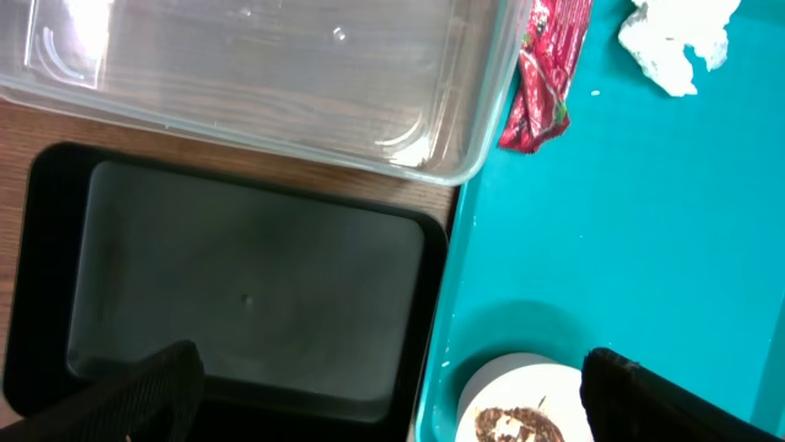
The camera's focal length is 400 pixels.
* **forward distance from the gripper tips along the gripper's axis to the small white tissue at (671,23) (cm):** 23.1
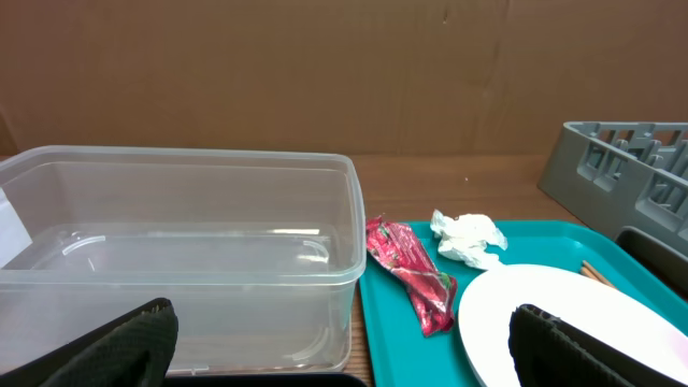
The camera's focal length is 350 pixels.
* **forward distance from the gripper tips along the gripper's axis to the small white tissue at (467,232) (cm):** 25.2
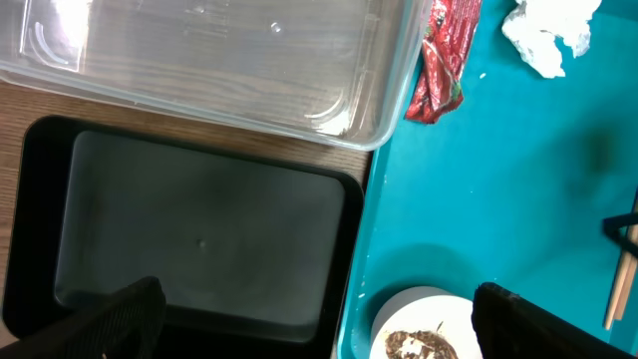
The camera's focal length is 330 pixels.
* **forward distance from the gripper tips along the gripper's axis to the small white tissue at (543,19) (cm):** 23.2
